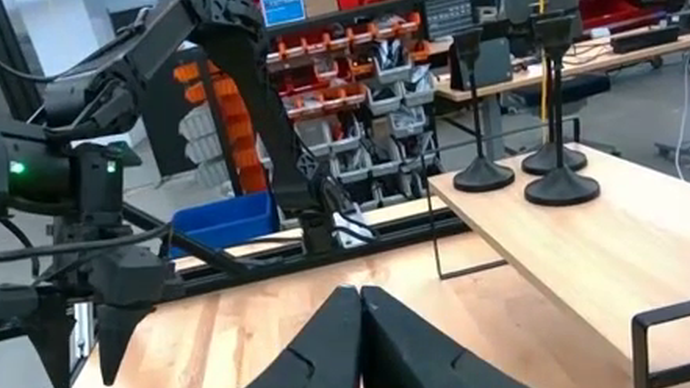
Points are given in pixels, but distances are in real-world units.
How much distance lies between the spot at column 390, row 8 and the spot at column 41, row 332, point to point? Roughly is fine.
roughly 2.1 m
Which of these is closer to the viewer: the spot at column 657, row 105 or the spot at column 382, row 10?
Should be the spot at column 382, row 10.
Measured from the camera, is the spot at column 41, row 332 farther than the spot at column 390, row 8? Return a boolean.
False
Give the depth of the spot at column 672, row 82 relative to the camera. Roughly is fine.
I'd estimate 4.4 m.
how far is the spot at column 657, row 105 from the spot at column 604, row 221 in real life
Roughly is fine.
Approximately 4.1 m.
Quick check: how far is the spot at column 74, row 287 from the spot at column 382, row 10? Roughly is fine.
2.1 m
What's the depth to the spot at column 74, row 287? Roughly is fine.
Roughly 0.4 m.
